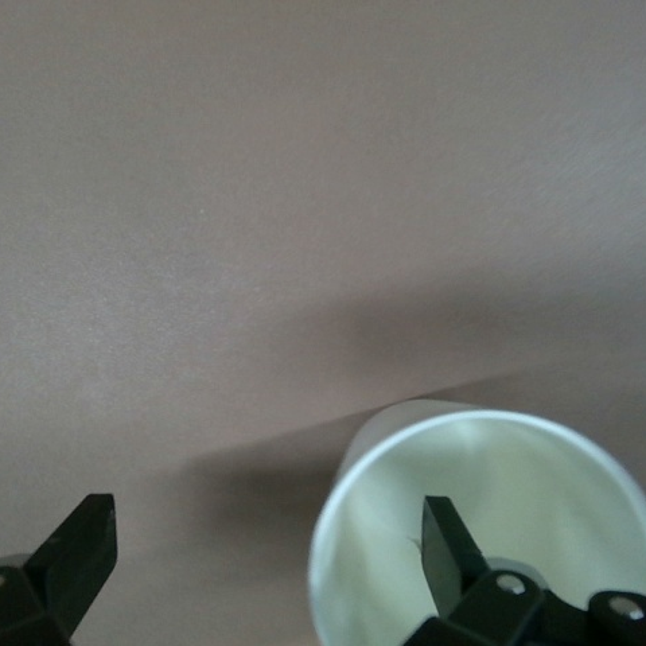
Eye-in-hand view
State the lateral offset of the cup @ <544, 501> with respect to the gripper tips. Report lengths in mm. right 94 millimetres
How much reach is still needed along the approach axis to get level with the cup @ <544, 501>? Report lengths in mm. 15 millimetres
